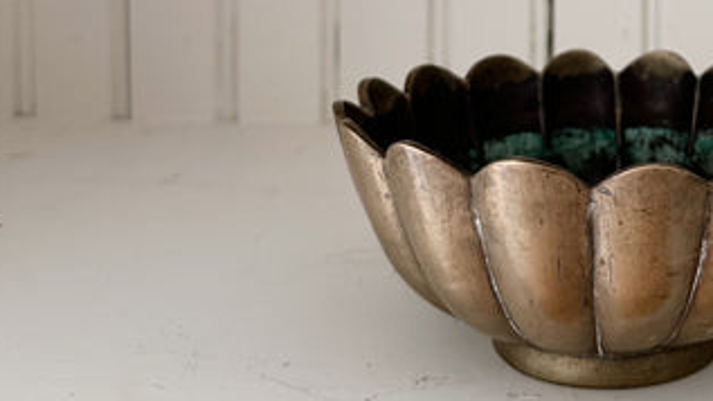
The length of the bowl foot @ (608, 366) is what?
5.6 cm.
